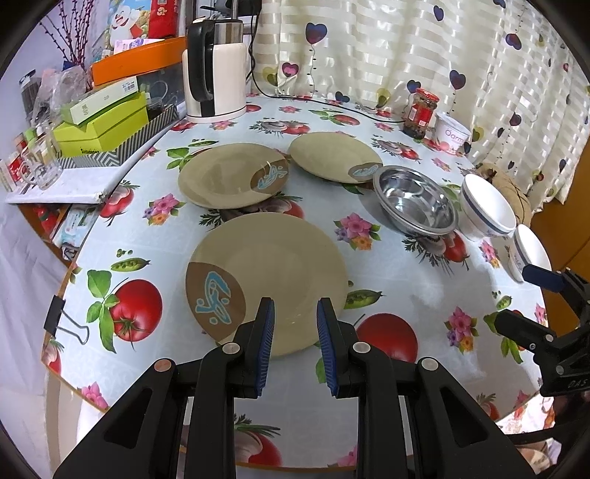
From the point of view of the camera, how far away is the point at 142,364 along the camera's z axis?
0.148 meters

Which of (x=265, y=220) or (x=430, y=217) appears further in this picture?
(x=430, y=217)

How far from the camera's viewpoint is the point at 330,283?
0.675 ft

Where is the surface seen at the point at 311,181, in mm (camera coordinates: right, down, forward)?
(25, -92, 307)

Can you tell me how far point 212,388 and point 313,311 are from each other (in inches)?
5.62

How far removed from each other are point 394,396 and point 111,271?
278 millimetres

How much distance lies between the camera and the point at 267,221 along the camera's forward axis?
0.240m

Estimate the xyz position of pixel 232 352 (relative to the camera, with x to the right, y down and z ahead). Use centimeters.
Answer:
(-2.1, 3.7, 7.2)

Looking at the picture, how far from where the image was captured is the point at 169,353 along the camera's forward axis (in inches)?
6.27

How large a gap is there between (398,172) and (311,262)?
19.2cm

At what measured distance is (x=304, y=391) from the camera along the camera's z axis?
0.509ft

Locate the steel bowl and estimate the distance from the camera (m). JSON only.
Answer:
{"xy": [415, 201], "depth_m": 0.300}

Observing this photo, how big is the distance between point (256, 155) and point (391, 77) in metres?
0.498

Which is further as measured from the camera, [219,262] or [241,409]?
[219,262]

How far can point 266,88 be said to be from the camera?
528 mm

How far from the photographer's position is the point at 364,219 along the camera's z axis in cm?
27.2

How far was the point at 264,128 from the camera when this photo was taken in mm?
401

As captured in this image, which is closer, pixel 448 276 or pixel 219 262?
pixel 219 262
